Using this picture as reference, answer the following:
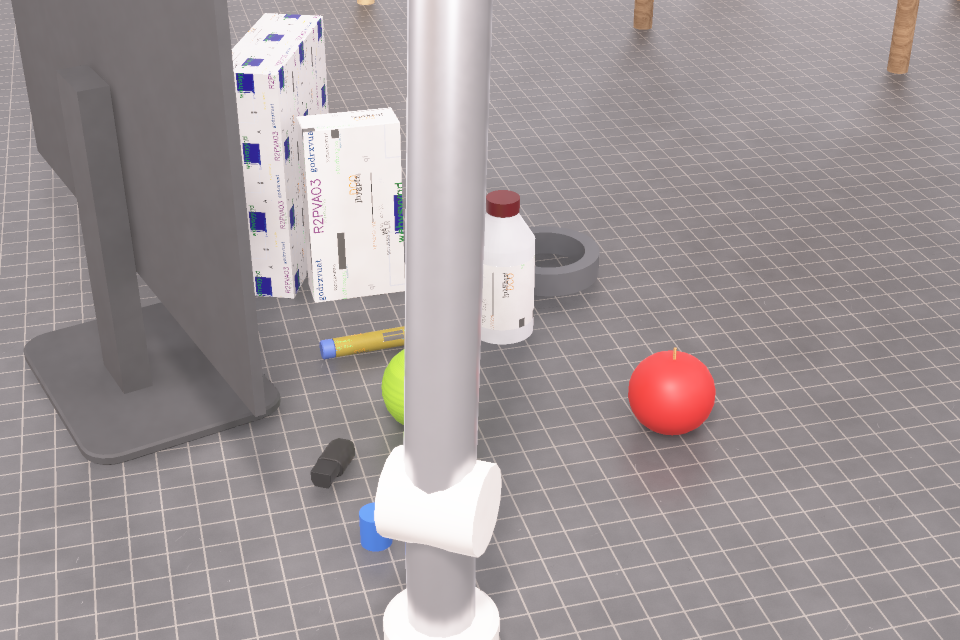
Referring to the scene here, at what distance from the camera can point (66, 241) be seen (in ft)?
4.666

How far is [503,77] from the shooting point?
1845 mm

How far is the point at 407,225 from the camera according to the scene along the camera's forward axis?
2.475 ft

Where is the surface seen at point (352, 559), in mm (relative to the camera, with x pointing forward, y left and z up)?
(985, 92, -173)

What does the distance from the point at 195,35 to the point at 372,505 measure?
1.191ft

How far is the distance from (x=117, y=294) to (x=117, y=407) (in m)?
0.098

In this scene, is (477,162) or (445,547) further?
(445,547)

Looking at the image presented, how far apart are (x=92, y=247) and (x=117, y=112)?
0.429 ft

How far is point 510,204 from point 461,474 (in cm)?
42.8

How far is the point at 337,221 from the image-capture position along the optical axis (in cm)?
127.3

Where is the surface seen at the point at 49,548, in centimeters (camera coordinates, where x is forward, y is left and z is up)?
(99.5, 31.4, -16.7)

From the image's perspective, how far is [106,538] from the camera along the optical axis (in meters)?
1.005

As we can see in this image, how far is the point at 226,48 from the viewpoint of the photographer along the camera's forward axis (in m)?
0.804

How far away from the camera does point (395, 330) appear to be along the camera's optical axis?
4.040ft

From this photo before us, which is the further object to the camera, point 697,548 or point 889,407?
point 889,407

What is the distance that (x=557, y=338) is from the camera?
125.3 cm

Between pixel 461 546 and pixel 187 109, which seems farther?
pixel 187 109
